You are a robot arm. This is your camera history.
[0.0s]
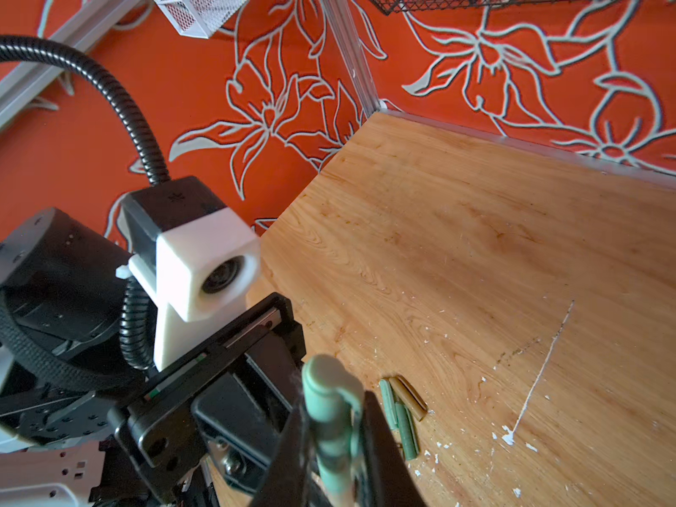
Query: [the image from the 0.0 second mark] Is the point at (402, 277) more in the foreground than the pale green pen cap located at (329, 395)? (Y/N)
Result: N
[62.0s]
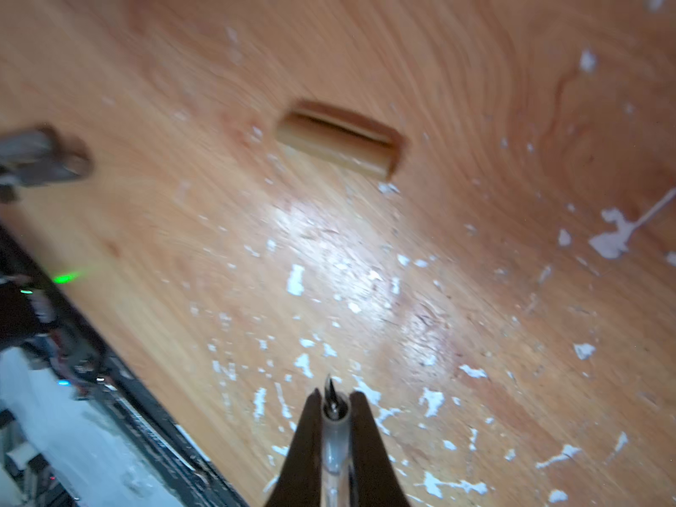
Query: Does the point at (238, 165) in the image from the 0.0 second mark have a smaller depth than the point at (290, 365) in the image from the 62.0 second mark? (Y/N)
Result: N
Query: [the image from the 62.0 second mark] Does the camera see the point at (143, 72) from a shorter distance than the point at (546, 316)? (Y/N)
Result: N
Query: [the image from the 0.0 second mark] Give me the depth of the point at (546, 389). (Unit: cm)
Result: 32.5
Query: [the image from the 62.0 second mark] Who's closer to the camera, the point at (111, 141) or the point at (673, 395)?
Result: point at (673, 395)
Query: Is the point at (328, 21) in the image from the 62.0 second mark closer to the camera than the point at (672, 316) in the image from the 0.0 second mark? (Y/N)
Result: Y
